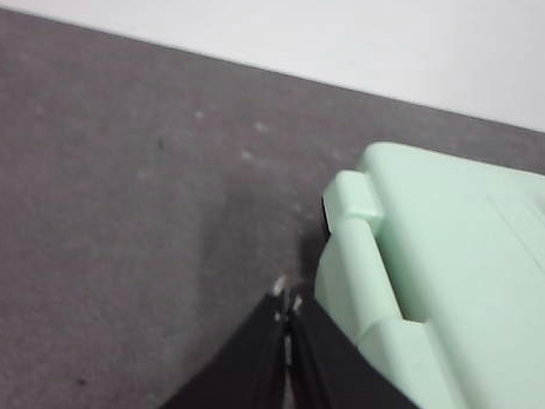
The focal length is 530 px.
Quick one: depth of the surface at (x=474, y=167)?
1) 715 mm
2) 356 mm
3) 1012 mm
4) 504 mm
2)
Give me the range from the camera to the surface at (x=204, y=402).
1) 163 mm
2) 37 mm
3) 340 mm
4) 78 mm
4)
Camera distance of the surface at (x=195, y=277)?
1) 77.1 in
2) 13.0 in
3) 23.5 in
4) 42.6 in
2)
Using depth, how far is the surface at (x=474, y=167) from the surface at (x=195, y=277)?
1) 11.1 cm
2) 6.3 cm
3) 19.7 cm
3)
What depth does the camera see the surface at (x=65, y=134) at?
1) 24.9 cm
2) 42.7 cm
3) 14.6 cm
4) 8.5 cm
2)
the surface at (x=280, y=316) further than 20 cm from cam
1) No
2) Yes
1)
